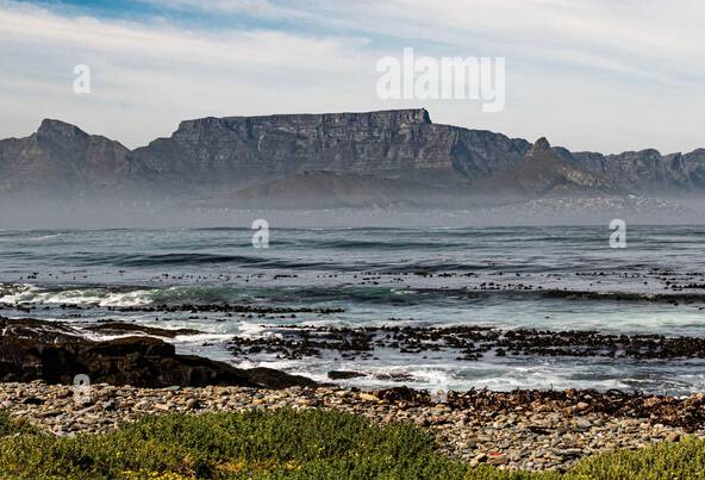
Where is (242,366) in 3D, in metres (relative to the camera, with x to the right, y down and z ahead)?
(-4.00, 4.62, 35.62)

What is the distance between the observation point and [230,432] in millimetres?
17316

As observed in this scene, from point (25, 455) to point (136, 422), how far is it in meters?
3.62

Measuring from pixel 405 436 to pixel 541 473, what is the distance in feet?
10.3

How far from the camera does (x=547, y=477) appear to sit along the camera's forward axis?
14.5m

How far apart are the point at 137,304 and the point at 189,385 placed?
34.8 meters

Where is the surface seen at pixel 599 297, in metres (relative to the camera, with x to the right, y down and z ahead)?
(15.84, 3.67, 58.45)

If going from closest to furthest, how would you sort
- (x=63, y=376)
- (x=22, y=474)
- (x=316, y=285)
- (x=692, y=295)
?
(x=22, y=474), (x=63, y=376), (x=692, y=295), (x=316, y=285)

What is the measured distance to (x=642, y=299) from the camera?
56.8 metres

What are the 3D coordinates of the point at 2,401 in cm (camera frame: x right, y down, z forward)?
(-785, 359, 2233)

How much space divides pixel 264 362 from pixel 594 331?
634 inches

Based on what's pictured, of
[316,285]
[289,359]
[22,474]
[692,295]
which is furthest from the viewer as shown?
[316,285]

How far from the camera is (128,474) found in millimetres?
14637

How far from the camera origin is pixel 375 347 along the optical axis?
39.9m

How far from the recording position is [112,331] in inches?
1859

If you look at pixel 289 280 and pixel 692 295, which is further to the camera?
pixel 289 280

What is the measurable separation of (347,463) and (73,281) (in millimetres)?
67365

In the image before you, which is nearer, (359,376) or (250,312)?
(359,376)

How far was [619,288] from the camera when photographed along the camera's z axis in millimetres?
63549

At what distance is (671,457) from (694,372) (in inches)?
708

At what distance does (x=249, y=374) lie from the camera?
29.5 m

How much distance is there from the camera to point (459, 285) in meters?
68.7
